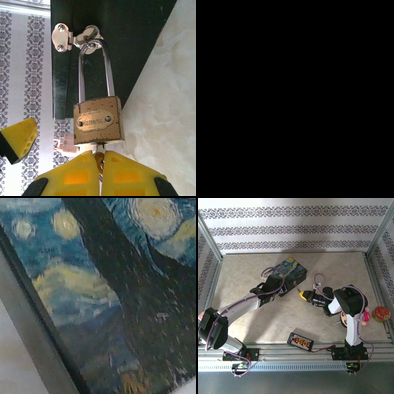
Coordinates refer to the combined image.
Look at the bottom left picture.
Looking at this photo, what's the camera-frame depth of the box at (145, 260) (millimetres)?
171mm
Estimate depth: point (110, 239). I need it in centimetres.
16.9cm
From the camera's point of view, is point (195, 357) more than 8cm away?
yes
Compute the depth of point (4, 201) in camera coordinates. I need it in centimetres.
15.9cm
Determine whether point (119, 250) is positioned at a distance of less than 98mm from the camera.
no
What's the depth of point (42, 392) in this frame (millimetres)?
215mm
